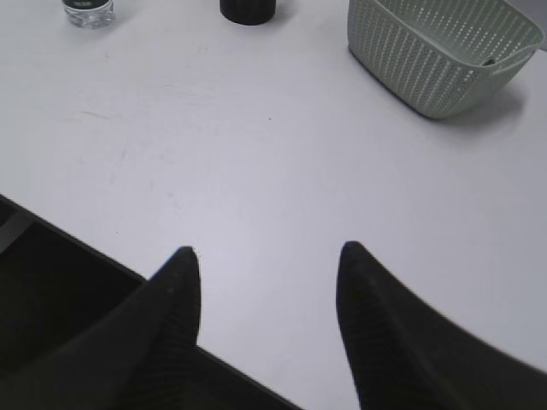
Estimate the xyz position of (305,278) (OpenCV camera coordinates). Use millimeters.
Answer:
(26, 77, 363)

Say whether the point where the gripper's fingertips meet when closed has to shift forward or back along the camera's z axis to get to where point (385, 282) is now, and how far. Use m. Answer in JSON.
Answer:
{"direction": "back", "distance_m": 0.026}

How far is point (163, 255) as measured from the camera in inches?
14.35

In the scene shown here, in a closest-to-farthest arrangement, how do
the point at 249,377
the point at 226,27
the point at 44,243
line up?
the point at 249,377
the point at 226,27
the point at 44,243

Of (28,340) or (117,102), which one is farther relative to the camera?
(28,340)

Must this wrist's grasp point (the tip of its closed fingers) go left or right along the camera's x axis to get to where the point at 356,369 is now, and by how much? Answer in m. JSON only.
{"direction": "right", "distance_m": 0.021}

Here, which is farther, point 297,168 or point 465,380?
point 297,168

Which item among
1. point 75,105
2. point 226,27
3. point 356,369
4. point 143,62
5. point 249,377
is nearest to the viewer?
point 356,369

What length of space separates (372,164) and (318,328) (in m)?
0.188

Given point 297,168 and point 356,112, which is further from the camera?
point 356,112

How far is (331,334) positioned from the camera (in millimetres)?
337

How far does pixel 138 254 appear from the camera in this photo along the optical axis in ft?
1.190

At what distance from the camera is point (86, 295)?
42.31 inches

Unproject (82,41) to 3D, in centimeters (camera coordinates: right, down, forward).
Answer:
(-23.6, -18.1, 51.8)

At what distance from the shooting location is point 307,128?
46.8 centimetres

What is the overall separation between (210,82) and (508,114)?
0.362 m

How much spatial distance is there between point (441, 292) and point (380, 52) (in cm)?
28.0

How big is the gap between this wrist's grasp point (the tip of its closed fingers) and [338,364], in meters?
0.236

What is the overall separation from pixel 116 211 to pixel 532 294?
38.0cm

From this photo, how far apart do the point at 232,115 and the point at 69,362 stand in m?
0.417

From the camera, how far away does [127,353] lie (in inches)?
2.75

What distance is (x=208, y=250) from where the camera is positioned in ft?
1.215

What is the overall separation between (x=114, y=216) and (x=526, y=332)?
14.54 inches

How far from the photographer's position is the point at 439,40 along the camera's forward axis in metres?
0.579

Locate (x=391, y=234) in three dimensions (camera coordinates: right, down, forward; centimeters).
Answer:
(10.9, 4.2, 39.7)

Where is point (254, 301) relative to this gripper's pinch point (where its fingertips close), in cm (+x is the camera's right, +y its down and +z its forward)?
(-1.6, 6.7, 22.7)

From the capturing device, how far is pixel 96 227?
1.228 feet
